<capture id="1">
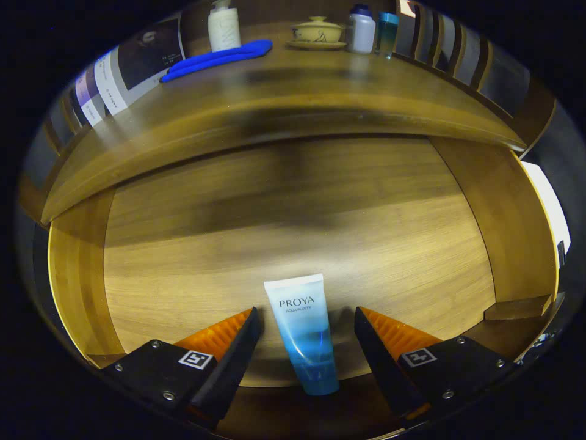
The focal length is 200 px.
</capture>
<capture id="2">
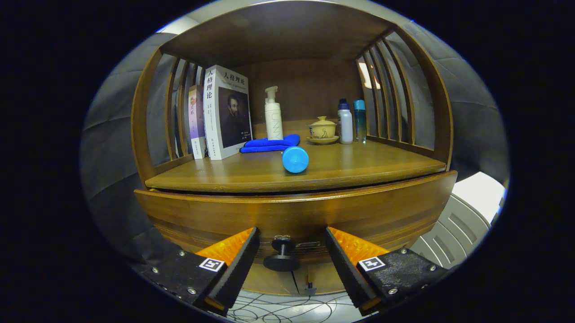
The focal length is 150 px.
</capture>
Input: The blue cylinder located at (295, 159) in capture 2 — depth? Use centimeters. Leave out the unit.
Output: 17.0
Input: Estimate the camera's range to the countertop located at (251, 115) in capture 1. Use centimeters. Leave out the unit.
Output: 8.4
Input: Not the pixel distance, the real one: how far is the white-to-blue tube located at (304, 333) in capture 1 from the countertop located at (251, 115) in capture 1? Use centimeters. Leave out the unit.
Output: 15.6
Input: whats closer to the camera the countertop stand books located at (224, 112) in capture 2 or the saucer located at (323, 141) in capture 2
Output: countertop stand books
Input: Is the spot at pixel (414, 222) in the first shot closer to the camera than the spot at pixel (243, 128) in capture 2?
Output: yes
